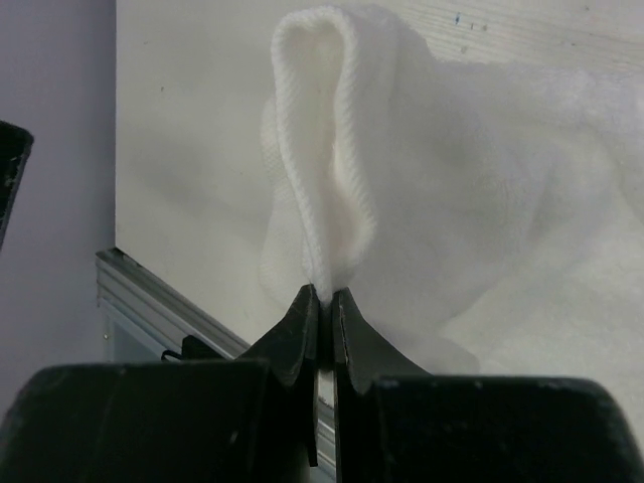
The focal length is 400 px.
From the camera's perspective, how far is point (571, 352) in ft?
0.79

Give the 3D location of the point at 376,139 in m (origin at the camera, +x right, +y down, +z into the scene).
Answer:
(0.016, -0.037, 0.136)

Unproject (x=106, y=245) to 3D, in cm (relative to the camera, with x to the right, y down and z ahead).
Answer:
(-32.1, -0.4, 56.3)

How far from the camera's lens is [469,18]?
24.3cm

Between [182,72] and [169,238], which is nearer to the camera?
[182,72]

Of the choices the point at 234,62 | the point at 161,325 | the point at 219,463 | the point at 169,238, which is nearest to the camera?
the point at 219,463

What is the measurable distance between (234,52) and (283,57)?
264 millimetres

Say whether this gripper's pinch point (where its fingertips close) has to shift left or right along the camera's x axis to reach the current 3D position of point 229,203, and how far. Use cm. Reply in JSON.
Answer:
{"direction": "left", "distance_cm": 9.9}

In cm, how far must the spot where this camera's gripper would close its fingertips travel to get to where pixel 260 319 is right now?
28.8

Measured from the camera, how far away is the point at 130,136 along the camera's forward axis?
455 mm

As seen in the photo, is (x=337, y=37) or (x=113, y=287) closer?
(x=337, y=37)

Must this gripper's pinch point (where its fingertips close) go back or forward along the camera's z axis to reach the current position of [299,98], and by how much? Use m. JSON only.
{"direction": "back", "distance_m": 0.031}

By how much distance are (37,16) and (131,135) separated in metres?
0.13

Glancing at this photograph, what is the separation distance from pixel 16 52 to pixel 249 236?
0.965ft

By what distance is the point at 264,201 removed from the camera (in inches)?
14.69

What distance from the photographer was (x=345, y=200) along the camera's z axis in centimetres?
12.7

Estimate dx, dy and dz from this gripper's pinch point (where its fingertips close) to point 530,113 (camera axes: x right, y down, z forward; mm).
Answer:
(110, -91, 63)

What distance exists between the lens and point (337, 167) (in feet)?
0.41

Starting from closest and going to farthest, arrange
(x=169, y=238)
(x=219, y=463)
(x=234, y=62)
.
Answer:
(x=219, y=463), (x=234, y=62), (x=169, y=238)

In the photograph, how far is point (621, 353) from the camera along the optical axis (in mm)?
229

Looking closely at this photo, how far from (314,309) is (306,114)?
5.9cm

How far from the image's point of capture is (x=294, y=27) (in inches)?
4.60

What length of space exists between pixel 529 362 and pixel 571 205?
0.10 metres

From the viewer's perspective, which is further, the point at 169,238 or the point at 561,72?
the point at 169,238

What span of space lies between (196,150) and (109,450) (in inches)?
16.08

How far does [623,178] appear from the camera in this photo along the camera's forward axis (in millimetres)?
208

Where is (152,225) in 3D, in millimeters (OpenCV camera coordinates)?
(-216, -27, 480)
